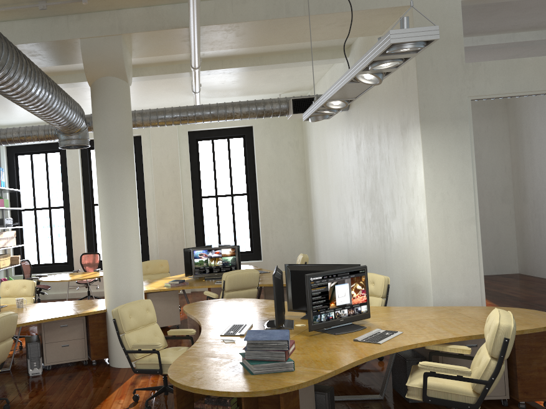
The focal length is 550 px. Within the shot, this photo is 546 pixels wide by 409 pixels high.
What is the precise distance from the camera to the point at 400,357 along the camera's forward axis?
5.65 m

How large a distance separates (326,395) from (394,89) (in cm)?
450

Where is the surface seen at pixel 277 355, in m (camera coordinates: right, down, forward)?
(0.03, 1.06, 3.97)

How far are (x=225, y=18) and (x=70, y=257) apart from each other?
866 cm

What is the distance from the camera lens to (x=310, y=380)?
12.4ft

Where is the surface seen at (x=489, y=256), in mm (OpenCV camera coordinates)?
(4911, 1230, 14327)

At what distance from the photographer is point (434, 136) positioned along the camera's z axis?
6.97 metres

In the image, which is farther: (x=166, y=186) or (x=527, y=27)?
(x=166, y=186)

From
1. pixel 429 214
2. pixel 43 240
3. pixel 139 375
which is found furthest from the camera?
pixel 43 240

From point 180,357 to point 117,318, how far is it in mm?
1220

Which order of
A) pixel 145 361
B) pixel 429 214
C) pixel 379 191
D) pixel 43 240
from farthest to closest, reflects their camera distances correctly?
pixel 43 240 → pixel 379 191 → pixel 429 214 → pixel 145 361

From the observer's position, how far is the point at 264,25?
6955mm

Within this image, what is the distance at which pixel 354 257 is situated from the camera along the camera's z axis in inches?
396

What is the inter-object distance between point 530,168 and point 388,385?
921 cm

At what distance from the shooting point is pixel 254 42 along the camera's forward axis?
299 inches

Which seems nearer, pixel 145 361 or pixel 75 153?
pixel 145 361

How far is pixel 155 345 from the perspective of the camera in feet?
16.7

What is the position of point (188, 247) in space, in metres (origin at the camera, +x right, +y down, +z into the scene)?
(-2.04, 1.04, 13.41)

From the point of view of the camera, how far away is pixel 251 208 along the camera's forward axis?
13.8 m

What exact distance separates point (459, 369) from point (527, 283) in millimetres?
9384

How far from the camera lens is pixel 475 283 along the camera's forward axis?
7003 millimetres

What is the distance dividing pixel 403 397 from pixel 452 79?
364 centimetres

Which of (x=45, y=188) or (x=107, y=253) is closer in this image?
(x=107, y=253)
